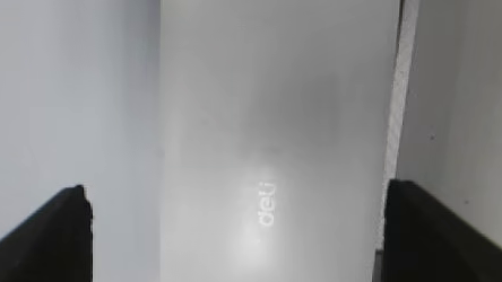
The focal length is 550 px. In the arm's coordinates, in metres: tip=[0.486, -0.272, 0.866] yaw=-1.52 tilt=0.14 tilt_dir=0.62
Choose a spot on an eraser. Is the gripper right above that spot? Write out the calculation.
Eraser: pixel (270, 137)
Spot straight below the gripper: (241, 162)
Offset right in the image ≈ 0.008 m
Offset up in the image ≈ 0.008 m
Image right, in the arm's axes = (cos(yaw), sin(yaw)) = (cos(-1.52), sin(-1.52)) = (0.051, -0.999)
Image up, in the arm's axes = (-sin(yaw), cos(yaw)) = (0.999, 0.051)
Move = offset right · image right + offset up · image up = 0.008 · (0.051, -0.999) + 0.008 · (0.999, 0.051) = (0.008, -0.008) m
Target = tip + move = (0.486, -0.272) + (0.008, -0.008) = (0.494, -0.280) m
Distance to move = √(0.008² + (-0.008)²) = 0.011 m
Lined up (within 0.02 m)? 0.011 < 0.02, so yes
